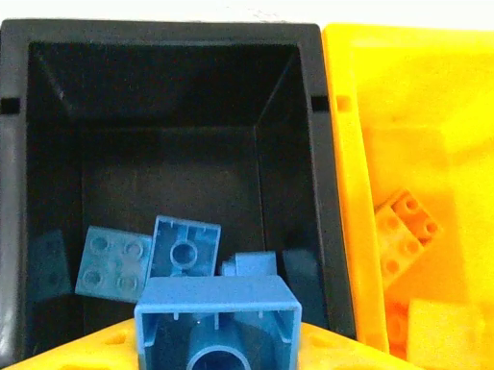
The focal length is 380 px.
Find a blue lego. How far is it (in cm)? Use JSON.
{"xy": [219, 335], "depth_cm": 7.8}
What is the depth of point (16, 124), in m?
0.13
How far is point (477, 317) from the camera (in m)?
0.18
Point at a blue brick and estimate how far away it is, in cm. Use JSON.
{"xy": [185, 244], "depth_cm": 18.2}
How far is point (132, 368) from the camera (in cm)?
7.1
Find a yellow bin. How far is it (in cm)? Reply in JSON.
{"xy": [426, 102], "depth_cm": 19.9}
